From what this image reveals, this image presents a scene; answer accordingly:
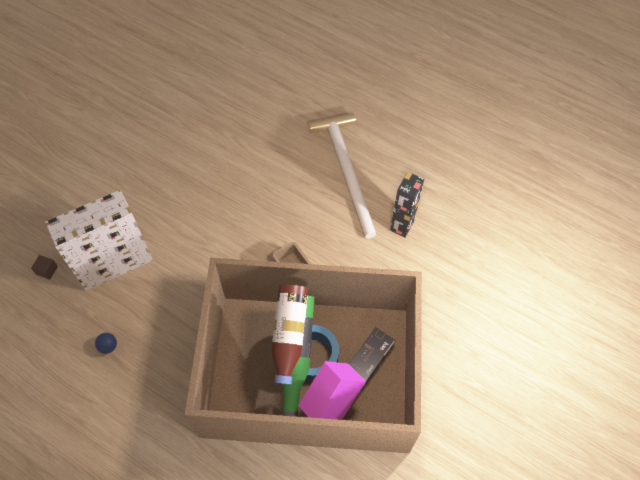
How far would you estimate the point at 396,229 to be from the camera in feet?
5.109

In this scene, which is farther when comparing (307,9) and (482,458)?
(307,9)

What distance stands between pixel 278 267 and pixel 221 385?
0.883 ft

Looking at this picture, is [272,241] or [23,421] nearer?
[23,421]

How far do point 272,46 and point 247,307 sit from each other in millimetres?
723

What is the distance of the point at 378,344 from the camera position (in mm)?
1410

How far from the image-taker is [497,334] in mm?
1464

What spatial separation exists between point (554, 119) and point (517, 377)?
662 mm

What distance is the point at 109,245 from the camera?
55.69 inches

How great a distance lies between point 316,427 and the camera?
1.224 m

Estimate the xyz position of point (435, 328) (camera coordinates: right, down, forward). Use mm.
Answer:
(237, 182, 1470)

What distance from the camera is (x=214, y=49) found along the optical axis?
1.827 meters

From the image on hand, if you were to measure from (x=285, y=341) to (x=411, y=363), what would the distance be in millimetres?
239

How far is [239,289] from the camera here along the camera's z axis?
1450mm

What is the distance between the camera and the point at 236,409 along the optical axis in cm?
138.7

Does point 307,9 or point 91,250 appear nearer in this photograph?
point 91,250

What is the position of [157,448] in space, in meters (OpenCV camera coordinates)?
(-0.307, 0.394, 1.354)
